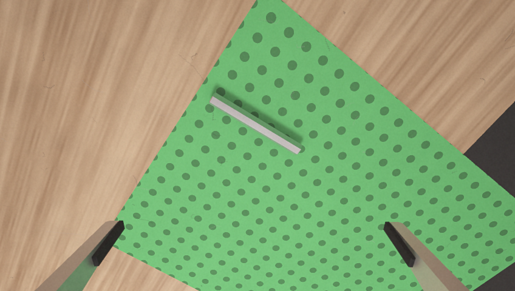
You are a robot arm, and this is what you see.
What's the fingertip-to-target distance if the target is the driver bit? Answer in a sentence.
Answer: Right now, the driver bit is 4.0 in from the gripper tips.
Does reaching pixel <136, 69> mean moving the hand left or right? Answer in a sentence.
Answer: In the photo, pixel <136, 69> is found to the left of the gripper.
how far ahead along the gripper direction is pixel <136, 69>
Answer in a sentence.
Answer: Ignoring sideways offset, pixel <136, 69> is ahead of the fingertips along the gripper's axis by 4.4 in.
In 3D, how far are the fingertips from pixel <169, 199>? Answer in a sentence.
Answer: The distance separating pixel <169, 199> from the fingertips is 5.7 in.
Is pixel <262, 274> still farther away than 9.4 in along the line the tool tip is pointing?
Answer: No
left/right + up/down from the gripper's centerline to pixel <262, 274>
Answer in a sentence.
Answer: In the plane normal to the approach direction, the tool must move to align with pixel <262, 274> by 0.3 in to the right and 5.8 in down.
